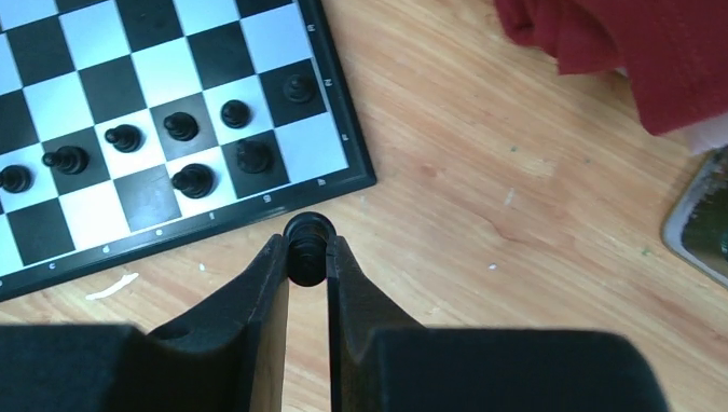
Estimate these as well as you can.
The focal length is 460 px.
Between the spot at column 85, row 88 and the spot at column 709, row 40, what's closest to the camera?
A. the spot at column 709, row 40
B. the spot at column 85, row 88
Answer: A
camera distance: the spot at column 207, row 87 less than the spot at column 346, row 330?
A. No
B. Yes
Answer: A
camera to the spot at column 562, row 128 distance pls
A. 11.2 inches
B. 47.7 inches
C. 23.1 inches
Answer: A
How far off is the spot at column 207, row 87 from the spot at column 332, row 175?
A. 3.3 inches
B. 7.1 inches
C. 1.5 inches
Answer: A
If you measured straight from the spot at column 4, row 66 to the spot at column 85, row 88 with a ruler, what would you get?
A. 2.9 inches
B. 1.1 inches
C. 1.8 inches
Answer: C
